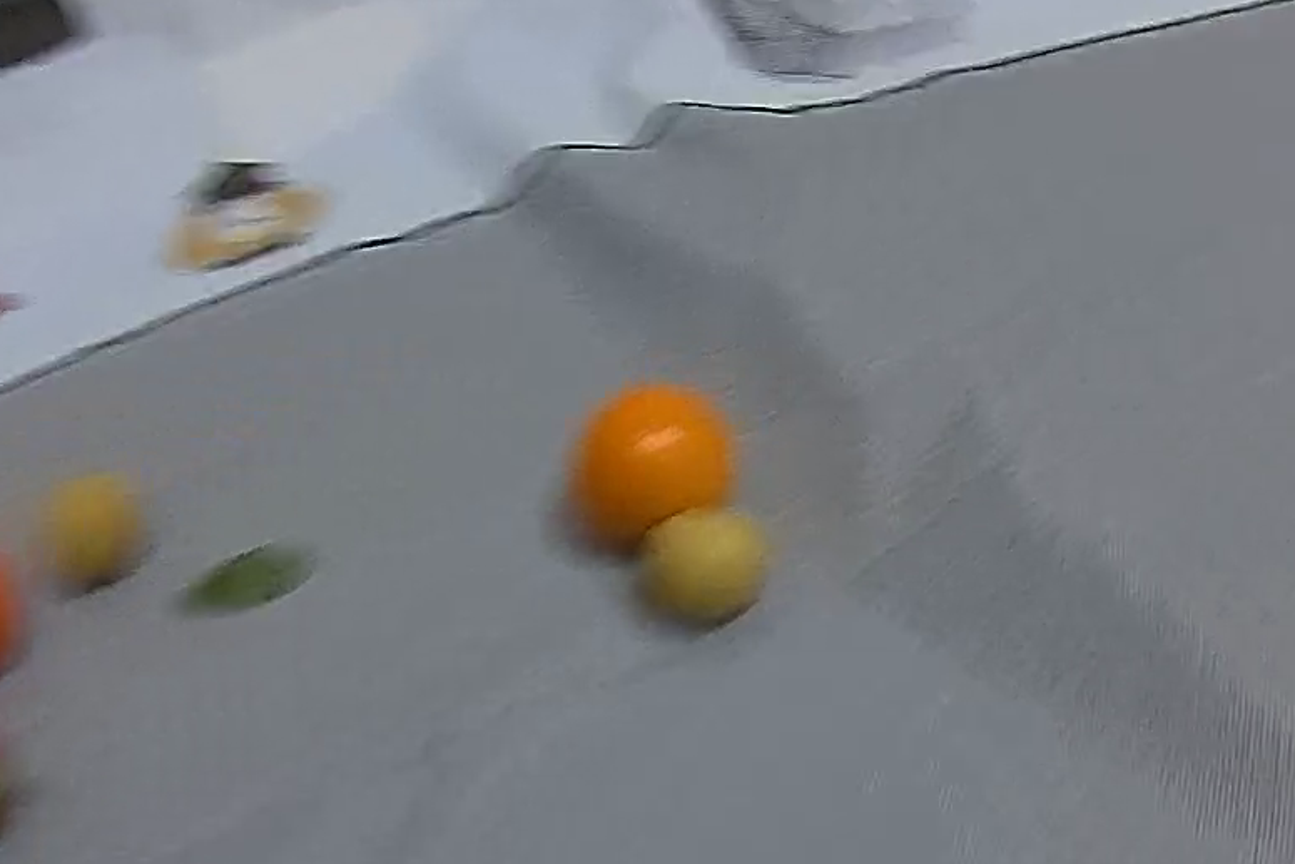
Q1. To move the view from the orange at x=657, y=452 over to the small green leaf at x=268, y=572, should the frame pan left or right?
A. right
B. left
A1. B

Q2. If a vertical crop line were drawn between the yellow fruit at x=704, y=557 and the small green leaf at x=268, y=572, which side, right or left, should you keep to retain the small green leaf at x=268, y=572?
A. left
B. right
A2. A

